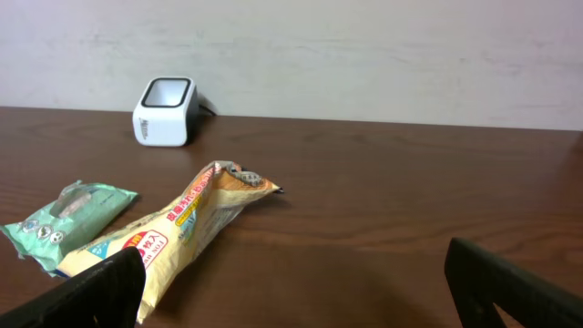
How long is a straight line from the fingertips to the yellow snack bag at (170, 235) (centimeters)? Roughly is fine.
approx. 17 centimeters
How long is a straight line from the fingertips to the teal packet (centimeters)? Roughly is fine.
approx. 29 centimeters
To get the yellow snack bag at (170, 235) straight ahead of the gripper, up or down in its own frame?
down
